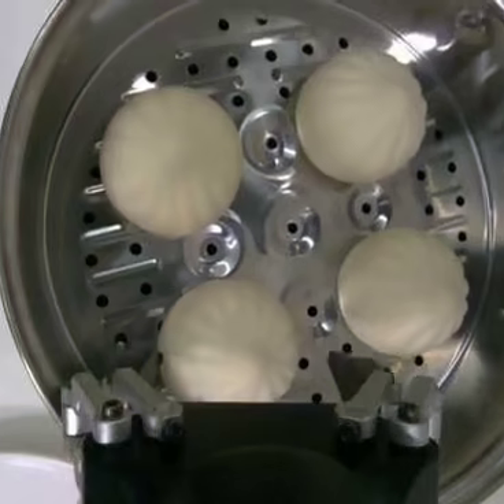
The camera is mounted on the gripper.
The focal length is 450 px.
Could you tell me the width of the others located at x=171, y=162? 7.0 centimeters
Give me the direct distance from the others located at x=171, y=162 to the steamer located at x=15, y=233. 7.4 centimeters
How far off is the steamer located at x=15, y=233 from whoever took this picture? 17.5 centimeters
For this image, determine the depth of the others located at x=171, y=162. 20.6 centimeters
